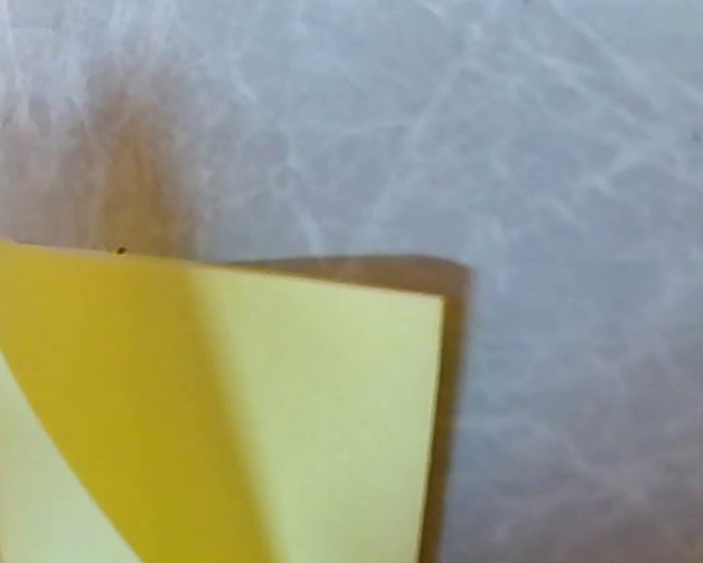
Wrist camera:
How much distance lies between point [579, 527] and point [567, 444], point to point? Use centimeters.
Just about 0.8 cm.
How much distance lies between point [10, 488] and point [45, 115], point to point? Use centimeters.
Just about 6.7 cm.
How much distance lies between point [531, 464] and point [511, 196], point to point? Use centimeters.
Just about 2.5 cm.
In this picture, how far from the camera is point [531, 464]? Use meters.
Depth: 0.074 m.
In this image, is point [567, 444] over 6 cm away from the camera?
Yes.
